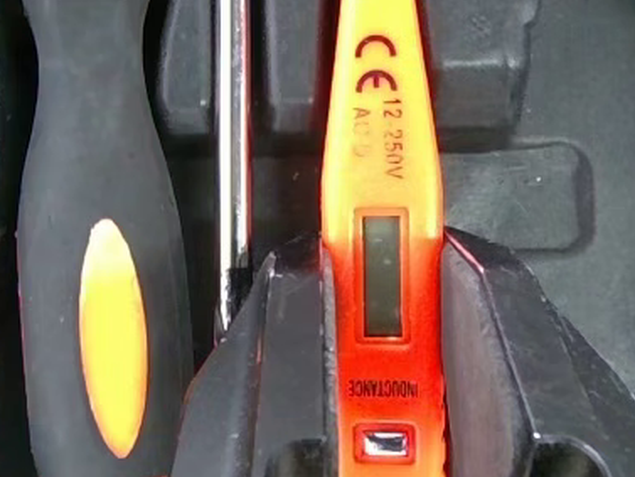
[request] Does the small orange screwdriver at pixel x=379, y=113 lie farther from the camera than pixel x=317, y=203? Reply YES or NO.
[reply] NO
[request] Does pixel x=174, y=208 lie farther from the camera than pixel x=560, y=371? Reply YES or NO.
[reply] YES
[request] What is the depth value of pixel x=112, y=418 in inches?
[reply] 3.5 in
[request] For this image, determine the depth of the black-orange handle at pixel x=100, y=300. Answer in inches.
[reply] 3.5 in
[request] Find the depth of pixel x=388, y=5. Answer in inches.
[reply] 3.7 in
[request] Is pixel x=39, y=339 more distant from the camera than 1.6 in? Reply YES or NO.
[reply] YES
[request] From where this photo was taken, how far away is pixel x=366, y=450 in inches?
[reply] 3.7 in
